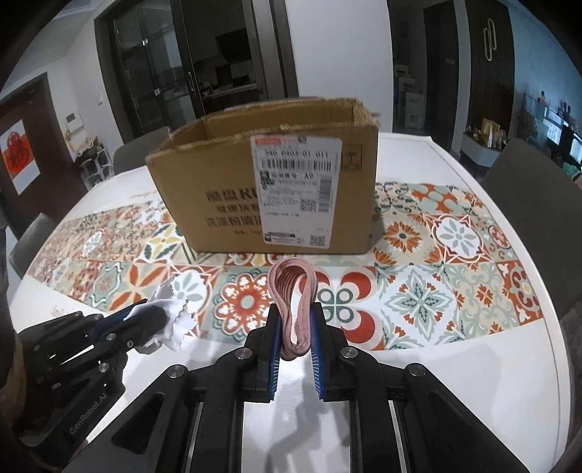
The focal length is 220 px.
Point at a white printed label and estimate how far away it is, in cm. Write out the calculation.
Position in the image: (295, 170)
Edge pixels: (256, 188), (336, 193)
Size in the image = sqrt((336 - 256)^2 + (193 - 188)^2) = 80 px
True size: about 7.2 cm
Distance = focal length * true size / size in the image = 220 * 7.2 / 80 = 19.8 cm
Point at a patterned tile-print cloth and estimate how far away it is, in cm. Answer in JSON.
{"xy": [441, 275], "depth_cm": 21.5}
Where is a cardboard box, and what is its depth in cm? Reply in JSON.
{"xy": [203, 171], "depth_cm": 18.9}
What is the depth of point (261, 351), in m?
0.077
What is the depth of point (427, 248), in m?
0.243
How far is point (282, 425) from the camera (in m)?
0.139
